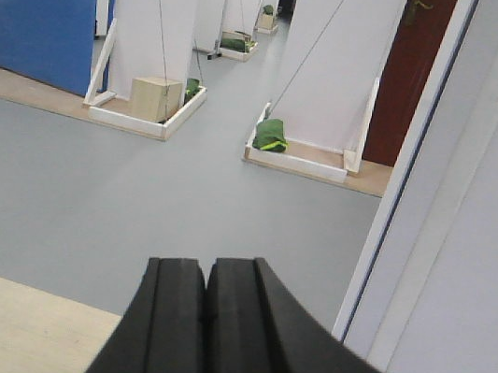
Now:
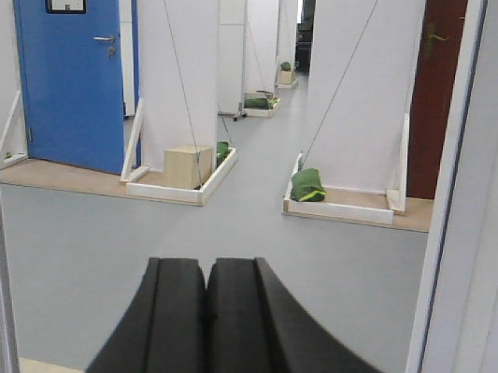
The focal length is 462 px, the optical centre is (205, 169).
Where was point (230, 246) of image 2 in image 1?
[187, 183]
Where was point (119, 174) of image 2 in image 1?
[82, 96]
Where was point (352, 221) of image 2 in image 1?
[308, 175]
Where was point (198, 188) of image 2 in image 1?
[163, 122]
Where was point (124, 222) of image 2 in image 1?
[83, 145]
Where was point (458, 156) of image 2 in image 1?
[430, 126]
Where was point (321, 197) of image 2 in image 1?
[282, 149]
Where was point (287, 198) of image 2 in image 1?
[249, 145]
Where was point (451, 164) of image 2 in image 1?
[422, 133]
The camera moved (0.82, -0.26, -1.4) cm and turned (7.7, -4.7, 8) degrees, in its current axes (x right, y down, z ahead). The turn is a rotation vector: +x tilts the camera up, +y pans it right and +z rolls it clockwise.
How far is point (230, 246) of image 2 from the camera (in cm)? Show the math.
In image 1: (187, 183)
Lens distortion: small
Without the rotation = (187, 183) rotated by (-7.7, 4.7, -8) degrees = (231, 245)
Disparity in x = 231 - 230 = 1 px, too small to triangulate
Depth by eye ≈ 239.6 cm
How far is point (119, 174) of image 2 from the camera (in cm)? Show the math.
In image 1: (82, 96)
Lens distortion: small
Without the rotation = (82, 96) rotated by (-7.7, 4.7, -8) degrees = (118, 174)
Disparity in x = 118 - 119 = -1 px, too small to triangulate
Depth by eye ≈ 342.3 cm
